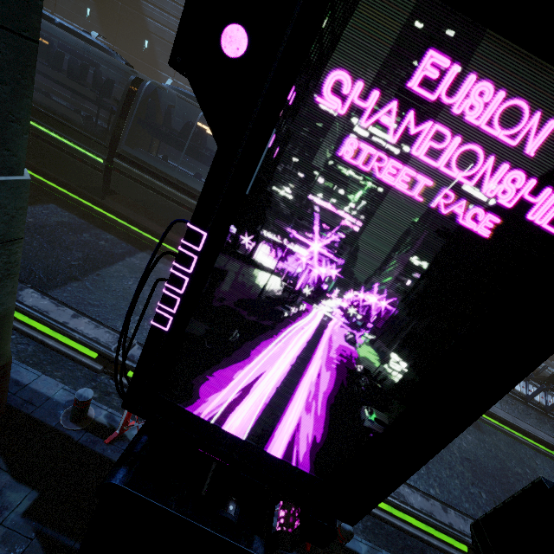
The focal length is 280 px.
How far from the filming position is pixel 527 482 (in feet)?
34.6

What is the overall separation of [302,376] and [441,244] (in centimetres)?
113

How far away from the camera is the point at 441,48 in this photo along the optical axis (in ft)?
3.74

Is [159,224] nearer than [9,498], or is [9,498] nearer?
[9,498]

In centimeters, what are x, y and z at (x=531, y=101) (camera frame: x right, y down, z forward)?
(106, -73, 115)

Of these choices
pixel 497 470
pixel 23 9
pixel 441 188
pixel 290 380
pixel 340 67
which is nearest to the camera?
pixel 340 67

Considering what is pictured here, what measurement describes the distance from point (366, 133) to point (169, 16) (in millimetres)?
32300

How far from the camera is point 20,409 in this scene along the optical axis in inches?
165

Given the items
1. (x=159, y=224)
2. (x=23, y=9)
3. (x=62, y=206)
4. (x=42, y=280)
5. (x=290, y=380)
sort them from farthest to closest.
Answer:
(x=159, y=224) → (x=62, y=206) → (x=42, y=280) → (x=23, y=9) → (x=290, y=380)

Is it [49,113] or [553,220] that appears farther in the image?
[49,113]

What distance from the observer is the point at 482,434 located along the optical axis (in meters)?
12.0

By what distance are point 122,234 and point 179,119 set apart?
19.3 m

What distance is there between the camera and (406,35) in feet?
3.75

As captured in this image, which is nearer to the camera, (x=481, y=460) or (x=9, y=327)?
(x=9, y=327)

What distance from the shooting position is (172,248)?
41.4 feet

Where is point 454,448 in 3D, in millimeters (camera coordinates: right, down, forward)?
(6515, 6324, 10195)

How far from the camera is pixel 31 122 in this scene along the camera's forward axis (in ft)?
34.7

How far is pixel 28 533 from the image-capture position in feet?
10.6

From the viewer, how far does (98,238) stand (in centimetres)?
1095

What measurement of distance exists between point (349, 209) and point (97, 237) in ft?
40.0

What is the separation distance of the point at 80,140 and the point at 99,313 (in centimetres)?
720

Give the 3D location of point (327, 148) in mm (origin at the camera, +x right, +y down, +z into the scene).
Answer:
(243, -617, 1330)

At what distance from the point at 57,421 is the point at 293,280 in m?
4.94
